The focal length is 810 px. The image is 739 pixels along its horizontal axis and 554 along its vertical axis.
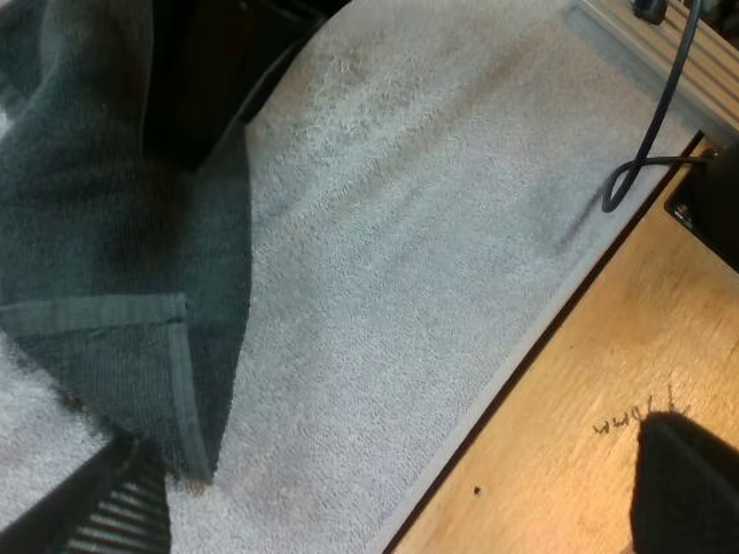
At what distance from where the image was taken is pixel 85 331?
1.177 ft

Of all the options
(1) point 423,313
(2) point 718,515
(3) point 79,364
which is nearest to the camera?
(2) point 718,515

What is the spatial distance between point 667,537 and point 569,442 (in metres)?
0.36

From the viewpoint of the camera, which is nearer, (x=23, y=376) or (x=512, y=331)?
(x=23, y=376)

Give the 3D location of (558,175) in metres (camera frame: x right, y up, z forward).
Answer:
(0.122, 0.065, 0.527)

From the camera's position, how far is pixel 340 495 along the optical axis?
15.19 inches

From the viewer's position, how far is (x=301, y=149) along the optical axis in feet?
1.54

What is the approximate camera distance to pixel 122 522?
8.6cm

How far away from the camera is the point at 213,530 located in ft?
1.19

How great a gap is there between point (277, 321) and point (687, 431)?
335mm

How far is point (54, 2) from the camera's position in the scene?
421 millimetres

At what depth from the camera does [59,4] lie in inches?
16.37

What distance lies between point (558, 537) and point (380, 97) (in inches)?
10.85

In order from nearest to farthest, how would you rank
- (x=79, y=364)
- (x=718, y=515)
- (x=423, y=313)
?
(x=718, y=515) → (x=79, y=364) → (x=423, y=313)

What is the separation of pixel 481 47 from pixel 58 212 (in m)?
0.31

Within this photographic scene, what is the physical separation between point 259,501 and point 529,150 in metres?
0.29

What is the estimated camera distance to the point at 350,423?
40.3 centimetres

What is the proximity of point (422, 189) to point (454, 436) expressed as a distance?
0.15 metres

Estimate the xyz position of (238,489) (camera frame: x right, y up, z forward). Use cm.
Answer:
(-6.0, -9.7, 37.3)

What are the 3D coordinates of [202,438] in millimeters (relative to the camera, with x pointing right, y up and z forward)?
(-71, -69, 348)

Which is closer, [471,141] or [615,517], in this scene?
[615,517]

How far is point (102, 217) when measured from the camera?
1.270 ft

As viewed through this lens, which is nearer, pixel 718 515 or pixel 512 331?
pixel 718 515
